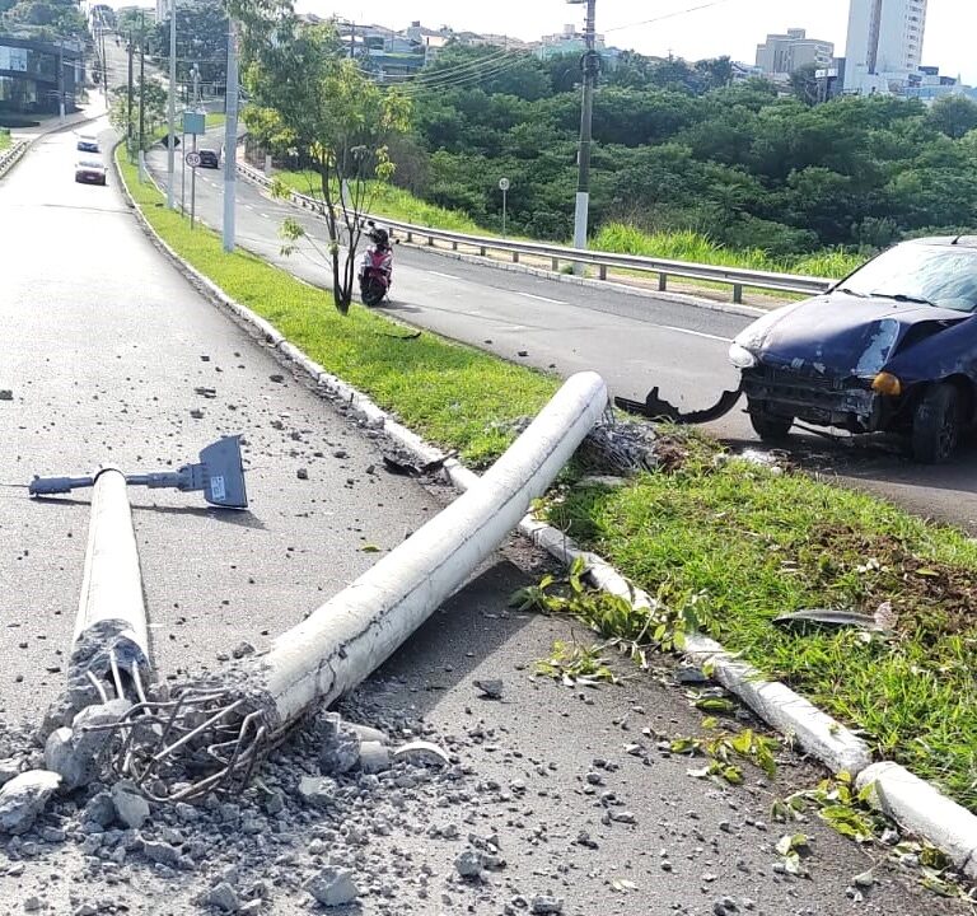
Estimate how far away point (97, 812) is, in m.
3.686
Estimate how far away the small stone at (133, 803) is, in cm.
368.4
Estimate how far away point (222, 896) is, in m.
3.344
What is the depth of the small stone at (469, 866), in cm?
360.9
